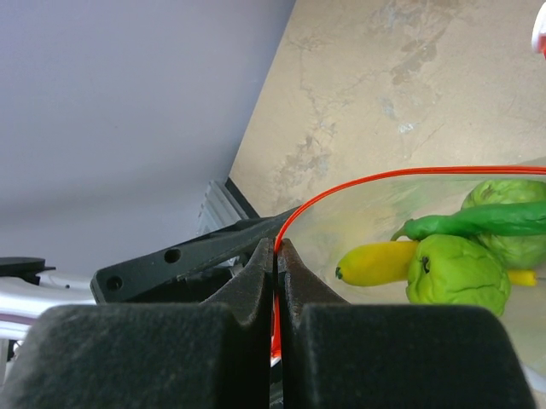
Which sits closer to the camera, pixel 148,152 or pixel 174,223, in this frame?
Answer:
Pixel 148,152.
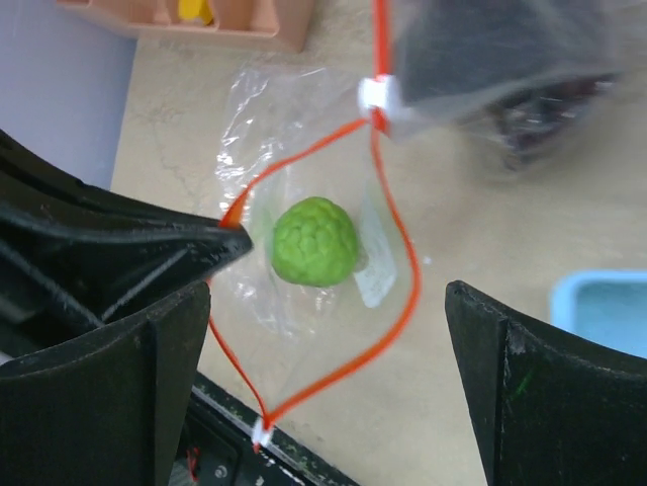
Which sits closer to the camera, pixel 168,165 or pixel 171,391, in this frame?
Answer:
Pixel 171,391.
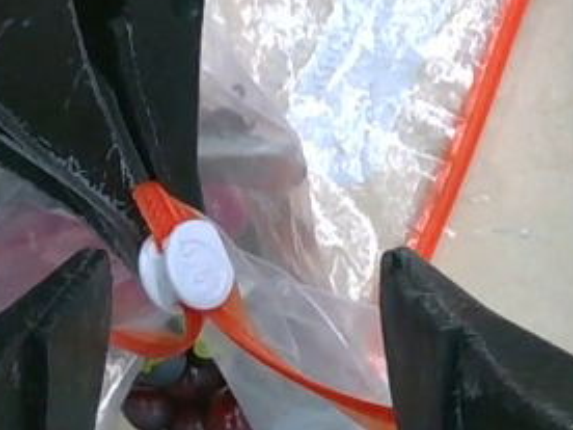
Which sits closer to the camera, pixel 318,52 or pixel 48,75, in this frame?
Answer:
Pixel 48,75.
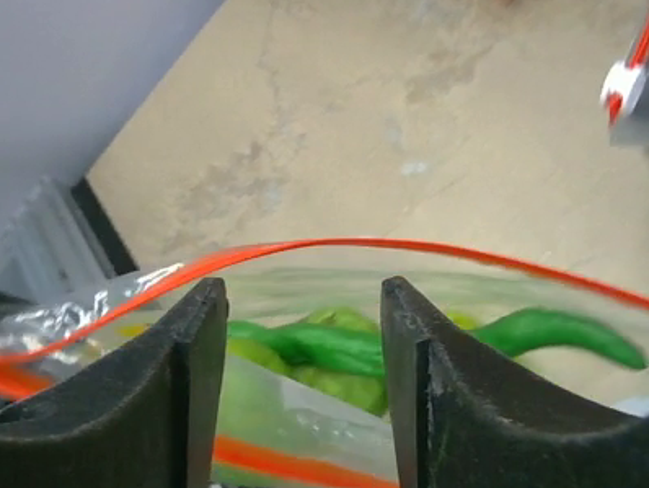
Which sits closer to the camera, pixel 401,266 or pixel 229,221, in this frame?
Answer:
Pixel 401,266.
